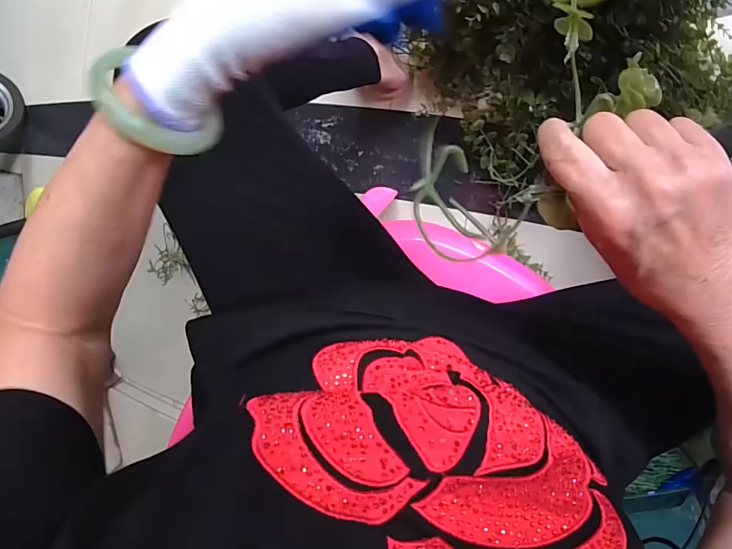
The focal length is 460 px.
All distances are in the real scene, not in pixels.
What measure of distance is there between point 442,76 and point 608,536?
629 millimetres

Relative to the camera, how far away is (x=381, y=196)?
753 mm

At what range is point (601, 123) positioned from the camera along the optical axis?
0.19 meters

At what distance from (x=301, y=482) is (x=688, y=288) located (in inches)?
7.76

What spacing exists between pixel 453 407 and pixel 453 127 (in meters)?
0.58

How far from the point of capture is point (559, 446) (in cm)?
22.9

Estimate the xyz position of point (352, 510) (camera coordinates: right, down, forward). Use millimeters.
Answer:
(-6, 95, 169)

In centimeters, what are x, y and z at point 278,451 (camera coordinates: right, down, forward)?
(-3.7, 7.5, 18.4)

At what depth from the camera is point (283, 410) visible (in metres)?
0.21

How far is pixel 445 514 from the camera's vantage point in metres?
0.18

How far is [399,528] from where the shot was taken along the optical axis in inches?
6.87

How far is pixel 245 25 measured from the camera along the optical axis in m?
0.16

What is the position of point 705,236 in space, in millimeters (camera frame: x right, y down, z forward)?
(154, -16, 168)

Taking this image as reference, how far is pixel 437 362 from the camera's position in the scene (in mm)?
273

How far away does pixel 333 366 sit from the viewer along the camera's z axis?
277 mm
